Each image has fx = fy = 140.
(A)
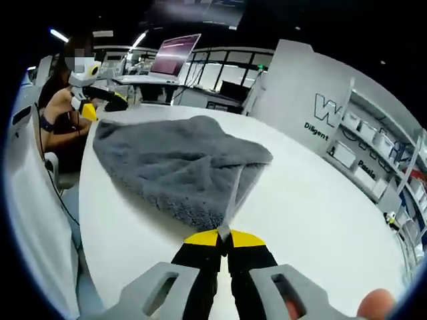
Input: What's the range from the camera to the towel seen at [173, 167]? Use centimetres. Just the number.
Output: 21.5
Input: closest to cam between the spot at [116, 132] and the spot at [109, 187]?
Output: spot at [109, 187]
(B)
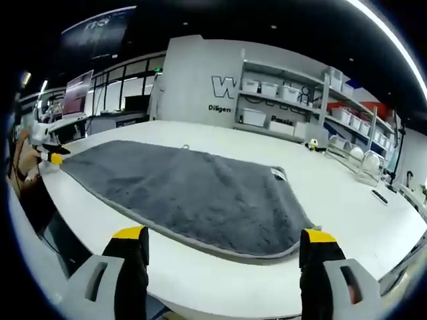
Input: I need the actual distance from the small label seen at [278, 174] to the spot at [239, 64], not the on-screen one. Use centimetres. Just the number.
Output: 282.1
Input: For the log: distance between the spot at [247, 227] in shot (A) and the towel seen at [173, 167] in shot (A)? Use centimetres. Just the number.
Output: 14.3
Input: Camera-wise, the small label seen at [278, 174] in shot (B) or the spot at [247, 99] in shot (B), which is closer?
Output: small label seen at [278, 174] in shot (B)
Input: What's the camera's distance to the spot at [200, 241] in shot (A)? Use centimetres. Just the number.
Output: 8.4
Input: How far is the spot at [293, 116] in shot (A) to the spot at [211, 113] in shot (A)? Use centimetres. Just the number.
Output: 223.9
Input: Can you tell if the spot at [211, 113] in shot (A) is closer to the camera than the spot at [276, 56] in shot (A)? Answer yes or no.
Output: yes
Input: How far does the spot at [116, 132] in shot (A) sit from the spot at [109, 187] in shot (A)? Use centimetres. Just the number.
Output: 16.3
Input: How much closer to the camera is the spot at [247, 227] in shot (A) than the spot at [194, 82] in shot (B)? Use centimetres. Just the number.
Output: 232.9
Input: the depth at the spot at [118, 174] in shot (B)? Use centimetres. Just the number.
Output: 26.7
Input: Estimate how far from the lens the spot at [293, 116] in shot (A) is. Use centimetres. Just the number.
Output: 232.7
